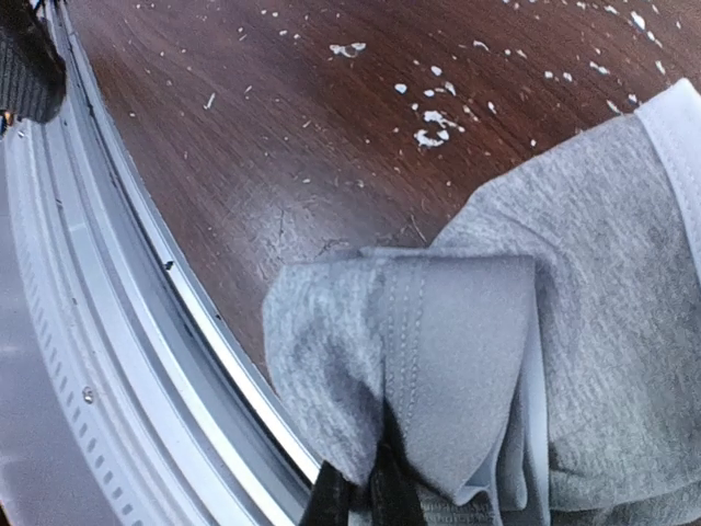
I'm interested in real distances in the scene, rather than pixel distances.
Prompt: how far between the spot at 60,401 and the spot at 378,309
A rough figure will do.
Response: about 0.24 meters

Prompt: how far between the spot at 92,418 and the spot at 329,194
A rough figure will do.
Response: about 0.19 meters

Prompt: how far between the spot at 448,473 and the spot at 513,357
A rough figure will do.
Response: about 0.03 meters

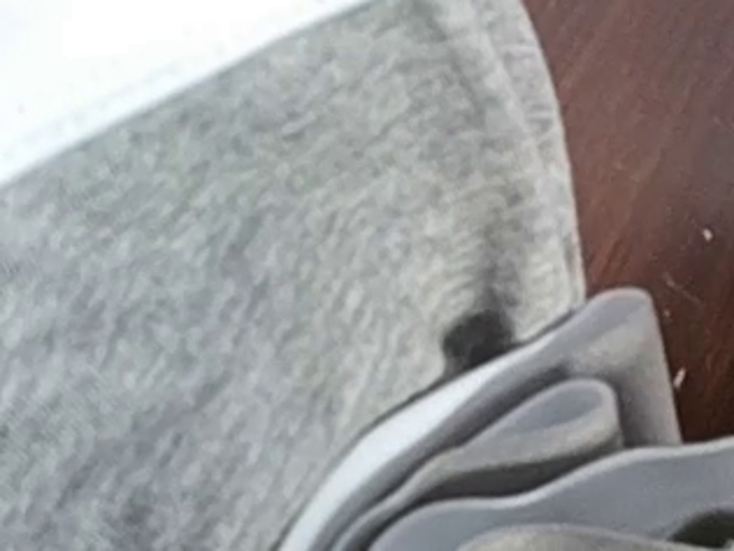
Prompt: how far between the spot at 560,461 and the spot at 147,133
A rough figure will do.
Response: about 0.07 meters

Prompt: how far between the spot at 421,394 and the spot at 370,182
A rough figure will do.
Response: about 0.03 meters

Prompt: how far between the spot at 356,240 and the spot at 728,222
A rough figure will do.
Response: about 0.12 meters

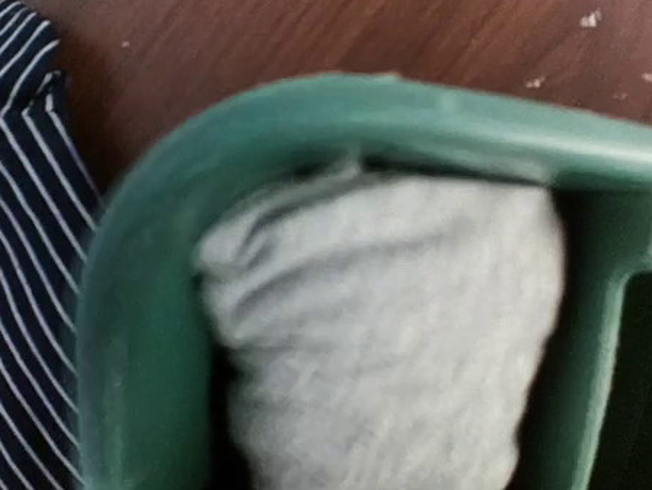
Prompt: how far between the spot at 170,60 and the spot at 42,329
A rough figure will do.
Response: about 0.08 meters

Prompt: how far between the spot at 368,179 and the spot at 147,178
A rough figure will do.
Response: about 0.03 meters

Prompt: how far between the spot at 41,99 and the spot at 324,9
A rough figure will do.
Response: about 0.08 meters

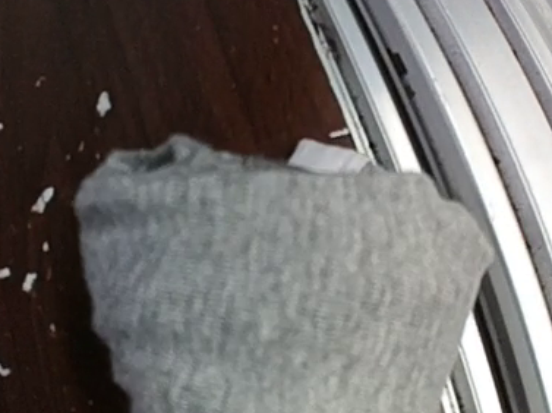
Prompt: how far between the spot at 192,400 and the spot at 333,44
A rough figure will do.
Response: about 0.13 meters

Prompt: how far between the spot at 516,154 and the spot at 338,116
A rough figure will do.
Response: about 0.06 meters

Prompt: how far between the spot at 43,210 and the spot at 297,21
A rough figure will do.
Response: about 0.10 meters

